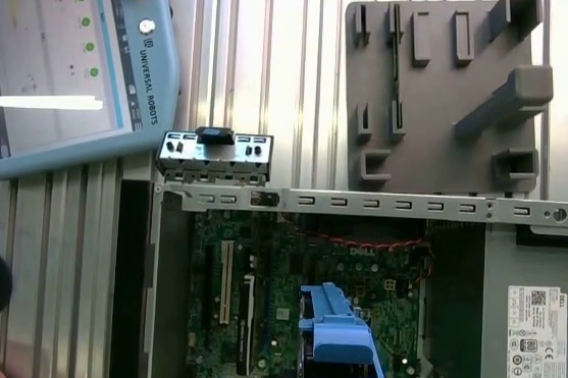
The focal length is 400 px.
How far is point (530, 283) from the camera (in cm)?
28.7
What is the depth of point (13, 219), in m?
0.445
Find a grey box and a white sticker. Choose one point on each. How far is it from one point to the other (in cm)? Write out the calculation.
Grey box: at (481, 259), depth ~ 29.4 cm
White sticker: at (536, 365), depth ~ 28.3 cm
Offset in the image plane ~ 8.2 cm
Depth offset = 29.4 - 28.3 = 1.1 cm
Distance = sqrt(offset in the image plane**2 + depth offset**2) = sqrt(8.2**2 + 1.1**2) = 8.3 cm
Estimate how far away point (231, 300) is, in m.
0.421
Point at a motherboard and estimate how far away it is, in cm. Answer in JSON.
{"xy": [253, 259], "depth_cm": 36.6}
